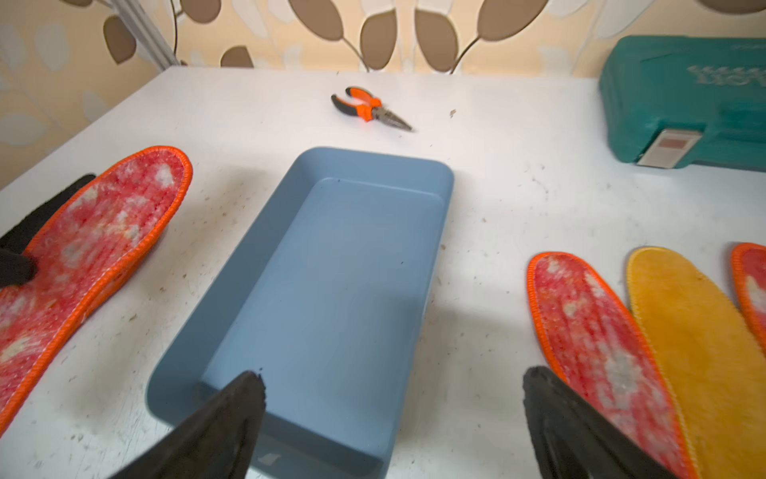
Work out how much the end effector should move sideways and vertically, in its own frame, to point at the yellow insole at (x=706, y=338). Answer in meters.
The alignment correction needed for the yellow insole at (x=706, y=338) in the end effector's frame is 0.239 meters to the right and 0.068 meters down.

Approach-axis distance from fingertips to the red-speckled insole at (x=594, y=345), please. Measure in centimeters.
The red-speckled insole at (x=594, y=345) is 8.9 centimeters ahead.

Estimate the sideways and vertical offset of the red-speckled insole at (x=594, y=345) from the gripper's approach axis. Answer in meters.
It's 0.159 meters to the right and 0.077 meters down in the gripper's frame.

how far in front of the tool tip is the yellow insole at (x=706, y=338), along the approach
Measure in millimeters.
Roughly 88 millimeters.

